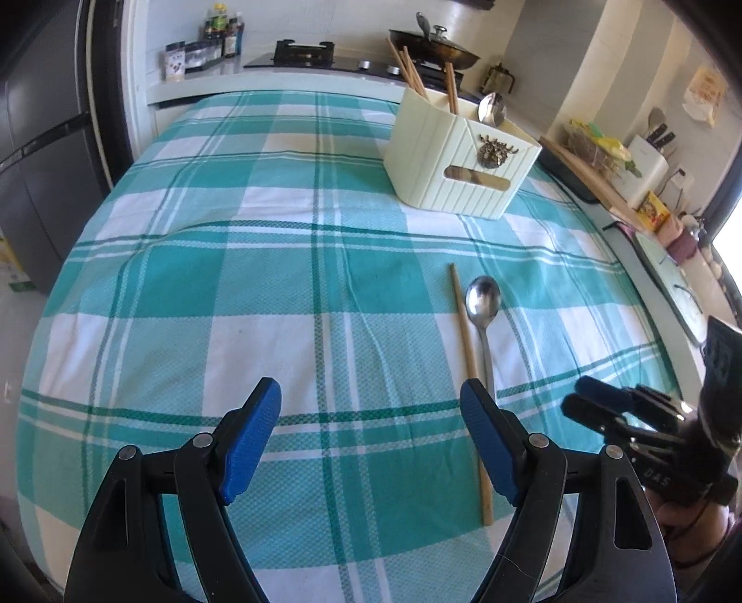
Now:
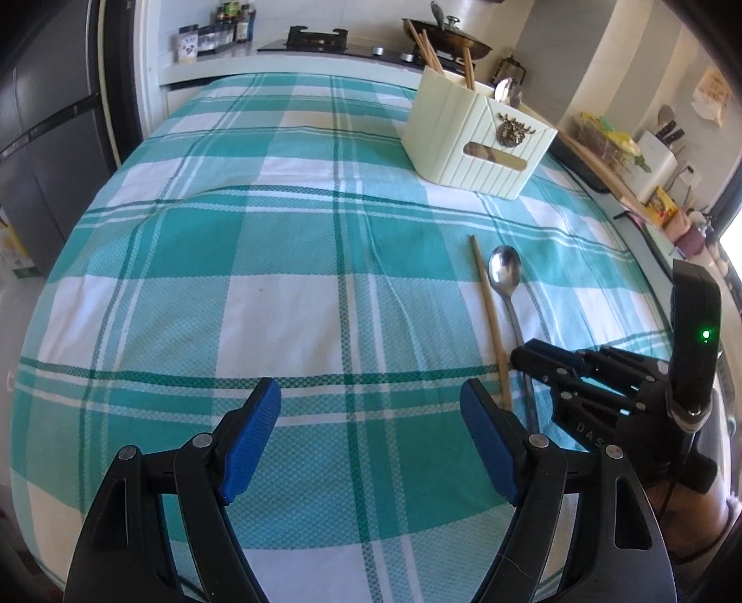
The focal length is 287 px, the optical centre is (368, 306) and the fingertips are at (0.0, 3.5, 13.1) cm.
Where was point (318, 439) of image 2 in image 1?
[296, 473]
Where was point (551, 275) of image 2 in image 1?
[533, 298]
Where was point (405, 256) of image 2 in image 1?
[382, 290]
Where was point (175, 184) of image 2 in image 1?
[159, 218]
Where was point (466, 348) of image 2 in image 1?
[439, 382]
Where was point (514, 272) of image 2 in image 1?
[492, 303]
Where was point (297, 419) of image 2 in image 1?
[276, 455]
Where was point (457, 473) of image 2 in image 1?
[428, 502]
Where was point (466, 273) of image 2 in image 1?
[443, 304]
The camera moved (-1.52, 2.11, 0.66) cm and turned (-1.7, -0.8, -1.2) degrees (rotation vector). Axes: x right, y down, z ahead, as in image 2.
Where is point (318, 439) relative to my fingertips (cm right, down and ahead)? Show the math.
Match in image 1: (296, 473)
Lens distortion: too large to triangulate
Depth by eye ≈ 14.0 cm
Right of the camera ≈ -2.7 cm
Down from the camera ≈ 7.0 cm
Offset = (right, down, depth) − fingertips = (-2.7, 7.0, 14.0) − (0.0, 3.5, 13.1) = (-2.7, 3.5, 0.9) cm
Between the fingers? no
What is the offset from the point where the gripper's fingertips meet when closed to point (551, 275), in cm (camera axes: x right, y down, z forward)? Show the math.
Match in image 1: (533, 298)
Lens distortion: too large to triangulate
Depth by eye ≈ 26.8 cm
Right of the camera ≈ 20.0 cm
Down from the camera ≈ -3.4 cm
Offset = (right, down, depth) − fingertips = (20.0, -3.4, 26.8) − (0.0, 3.5, 13.1) = (20.0, -6.9, 13.7) cm
Between the fingers? no
